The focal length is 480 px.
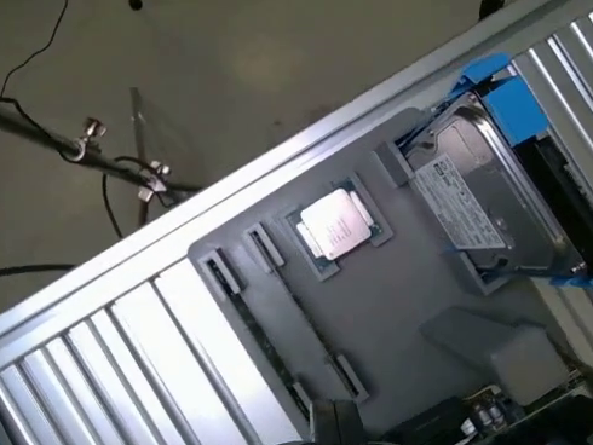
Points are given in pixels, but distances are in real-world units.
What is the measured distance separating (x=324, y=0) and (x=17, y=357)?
118.4 cm

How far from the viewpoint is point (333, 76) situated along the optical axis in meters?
1.252

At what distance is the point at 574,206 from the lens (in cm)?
21.0

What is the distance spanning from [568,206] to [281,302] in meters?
0.204

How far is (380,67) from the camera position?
1255 mm

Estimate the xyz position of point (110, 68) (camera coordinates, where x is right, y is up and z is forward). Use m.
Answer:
(-0.484, 0.402, 1.244)

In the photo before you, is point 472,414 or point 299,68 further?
point 299,68

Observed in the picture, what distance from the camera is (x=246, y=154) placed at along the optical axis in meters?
1.229

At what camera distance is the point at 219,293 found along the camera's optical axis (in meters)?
0.326

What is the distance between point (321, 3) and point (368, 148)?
41.36 inches

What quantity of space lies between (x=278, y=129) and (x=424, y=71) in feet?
2.904

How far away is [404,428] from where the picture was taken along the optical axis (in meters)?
0.309

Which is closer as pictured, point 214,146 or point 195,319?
point 195,319

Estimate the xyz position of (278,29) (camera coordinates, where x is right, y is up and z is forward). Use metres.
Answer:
(-0.046, 0.507, 1.262)

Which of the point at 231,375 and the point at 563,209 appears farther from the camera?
the point at 231,375

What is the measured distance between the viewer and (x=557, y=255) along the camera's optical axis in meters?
0.219

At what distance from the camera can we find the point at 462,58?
375 millimetres
